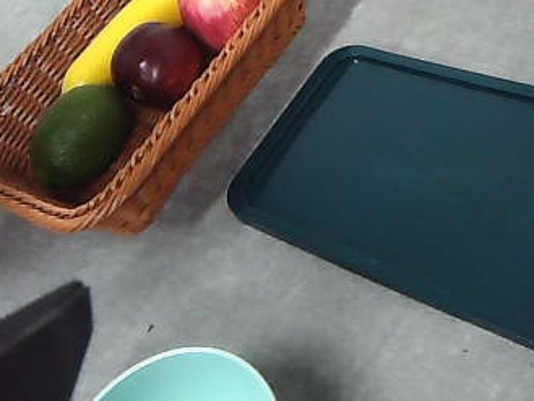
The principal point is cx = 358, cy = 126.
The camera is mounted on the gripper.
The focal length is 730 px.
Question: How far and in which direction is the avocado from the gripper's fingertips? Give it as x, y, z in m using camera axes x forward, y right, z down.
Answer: 0.386, -0.192, -0.027

